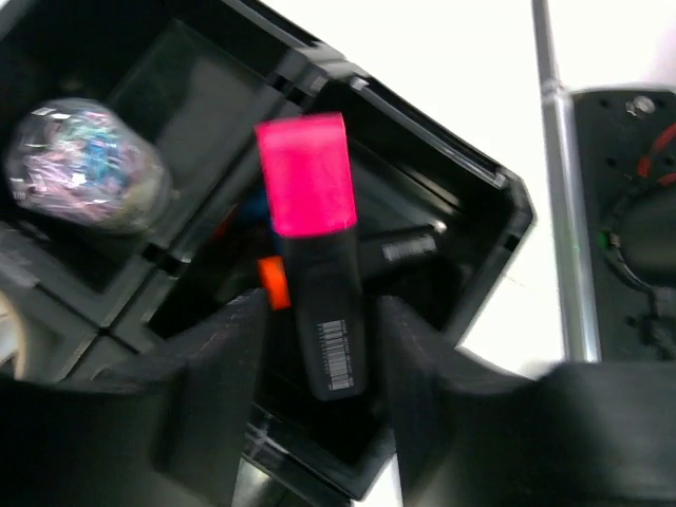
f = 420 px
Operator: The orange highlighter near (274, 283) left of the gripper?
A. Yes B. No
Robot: A
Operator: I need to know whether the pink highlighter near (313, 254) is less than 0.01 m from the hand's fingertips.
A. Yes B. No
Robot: B
